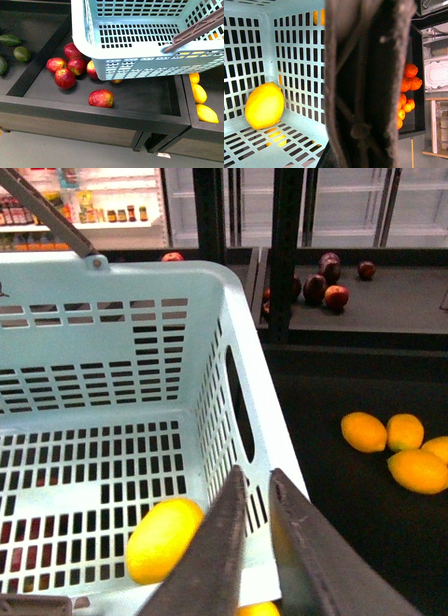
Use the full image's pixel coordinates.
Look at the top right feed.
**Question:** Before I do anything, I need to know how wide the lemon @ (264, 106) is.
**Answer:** roughly 69 mm

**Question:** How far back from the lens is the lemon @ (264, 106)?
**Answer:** roughly 289 mm

